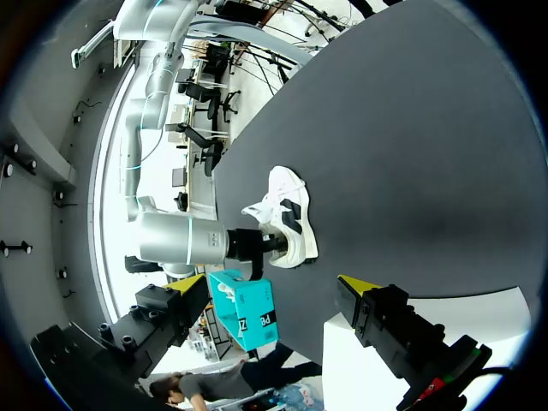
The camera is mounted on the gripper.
Query: Work out how far point (x=401, y=199) is from the shoe at pixel (x=287, y=218).
Result: 26.7 centimetres
Query: Please identify which of point (x=223, y=282) and the shoe at pixel (x=287, y=218) is nearest the camera.
Result: the shoe at pixel (x=287, y=218)
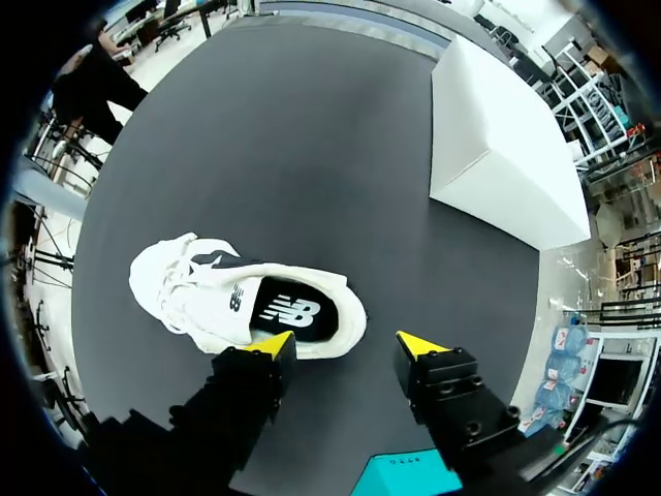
Query: Work out how far the white box at pixel (x=506, y=135) is from point (x=185, y=226).
Result: 41.5 centimetres
Query: Please identify which of the white box at pixel (x=506, y=135) and point (x=185, y=199) is nearest the camera.
Result: the white box at pixel (x=506, y=135)
